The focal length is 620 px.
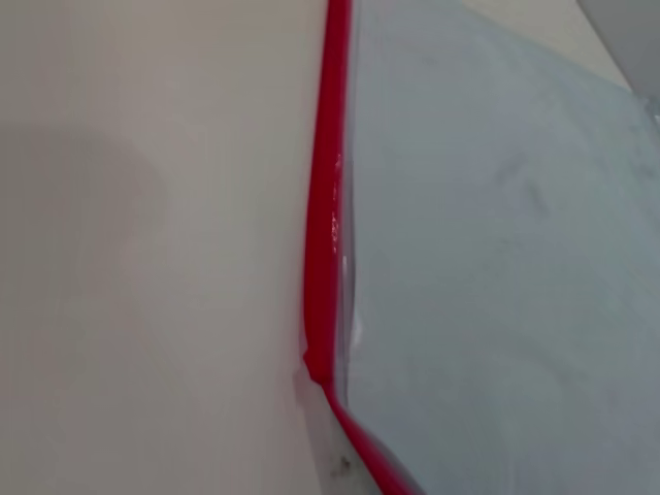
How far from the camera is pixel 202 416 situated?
181mm

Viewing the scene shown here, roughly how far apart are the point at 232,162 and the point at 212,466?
0.351ft

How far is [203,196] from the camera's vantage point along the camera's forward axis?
21.7cm

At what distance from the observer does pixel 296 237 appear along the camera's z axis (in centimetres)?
22.6

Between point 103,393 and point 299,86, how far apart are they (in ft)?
0.493

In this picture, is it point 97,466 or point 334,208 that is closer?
point 97,466

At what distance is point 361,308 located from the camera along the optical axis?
0.735 feet

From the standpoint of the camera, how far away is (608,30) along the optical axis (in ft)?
1.367

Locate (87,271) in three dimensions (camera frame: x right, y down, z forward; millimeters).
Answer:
(-73, 7, 185)

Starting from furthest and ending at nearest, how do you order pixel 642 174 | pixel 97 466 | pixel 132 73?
pixel 642 174
pixel 132 73
pixel 97 466

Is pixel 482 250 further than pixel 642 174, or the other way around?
pixel 642 174

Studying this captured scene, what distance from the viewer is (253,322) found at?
0.201m

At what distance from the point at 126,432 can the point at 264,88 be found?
145 millimetres

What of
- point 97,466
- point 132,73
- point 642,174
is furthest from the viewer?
point 642,174

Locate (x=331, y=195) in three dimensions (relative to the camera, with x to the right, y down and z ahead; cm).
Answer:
(-0.2, -2.1, 24.3)

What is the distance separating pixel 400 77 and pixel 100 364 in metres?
0.193

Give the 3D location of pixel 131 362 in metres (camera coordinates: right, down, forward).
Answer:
(-0.058, 0.032, 0.179)

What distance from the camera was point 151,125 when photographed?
0.724ft

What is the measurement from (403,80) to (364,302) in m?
0.124

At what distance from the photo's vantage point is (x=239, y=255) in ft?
0.692

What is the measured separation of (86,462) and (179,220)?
0.080 meters

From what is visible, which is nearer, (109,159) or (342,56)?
(109,159)

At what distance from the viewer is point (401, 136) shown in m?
0.278
